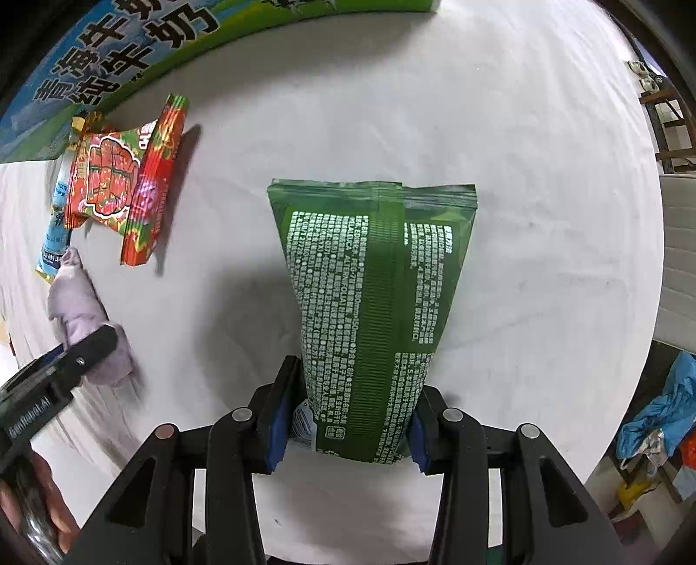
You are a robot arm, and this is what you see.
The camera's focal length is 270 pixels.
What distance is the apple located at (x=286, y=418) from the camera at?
I can't spot any apple.
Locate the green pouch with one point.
(x=374, y=304)
